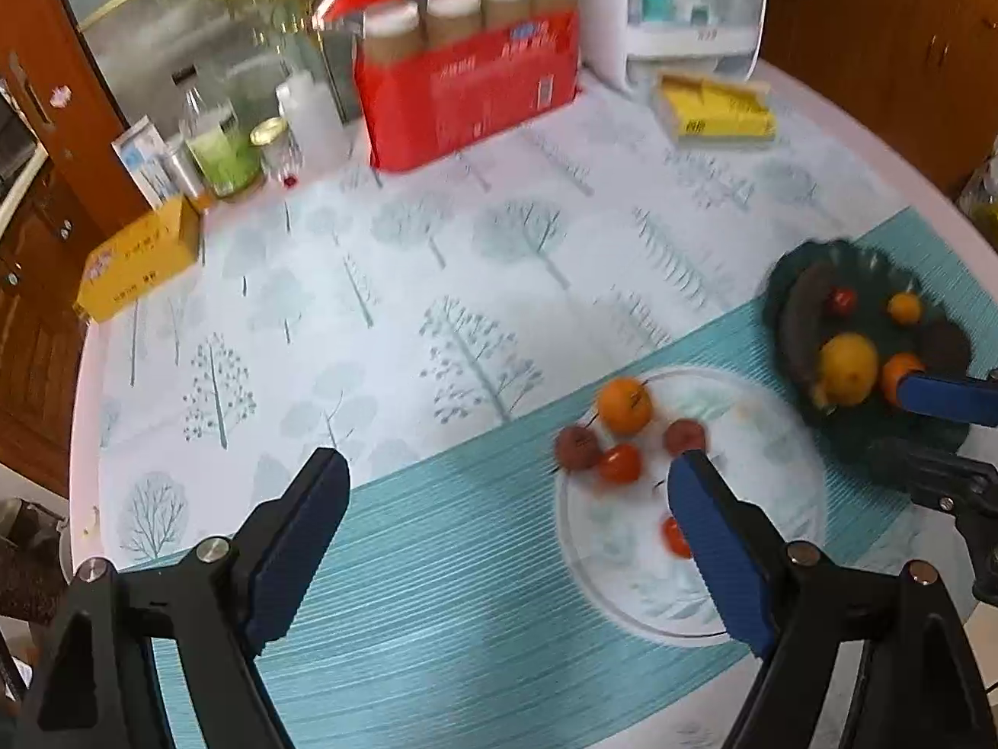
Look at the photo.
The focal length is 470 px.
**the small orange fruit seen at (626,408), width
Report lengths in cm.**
3.5 cm

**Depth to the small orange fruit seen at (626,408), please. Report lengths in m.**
The depth is 0.294 m.

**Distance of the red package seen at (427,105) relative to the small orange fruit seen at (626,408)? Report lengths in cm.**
Roughly 35.6 cm.

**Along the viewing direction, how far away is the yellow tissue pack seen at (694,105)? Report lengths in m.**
I'd estimate 0.462 m.

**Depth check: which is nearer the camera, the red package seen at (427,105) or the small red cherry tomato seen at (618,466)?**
The small red cherry tomato is the nearer one.

